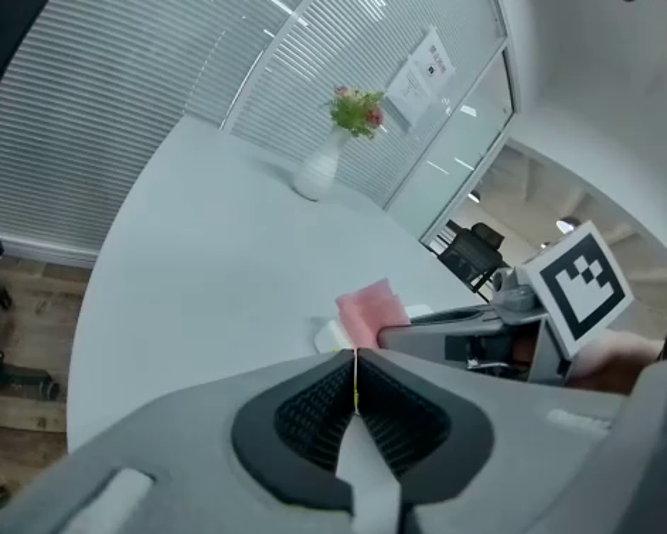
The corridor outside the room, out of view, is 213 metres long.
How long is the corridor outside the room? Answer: The corridor outside the room is 213 metres long.
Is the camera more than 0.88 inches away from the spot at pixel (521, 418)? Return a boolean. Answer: true
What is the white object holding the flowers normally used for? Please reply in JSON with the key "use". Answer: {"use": "holding and displaying flowers"}
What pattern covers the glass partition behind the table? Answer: Thin horizontal stripes, like blinds
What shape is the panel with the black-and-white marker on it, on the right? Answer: Square
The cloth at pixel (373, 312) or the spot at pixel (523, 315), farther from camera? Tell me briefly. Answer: That would be the cloth at pixel (373, 312).
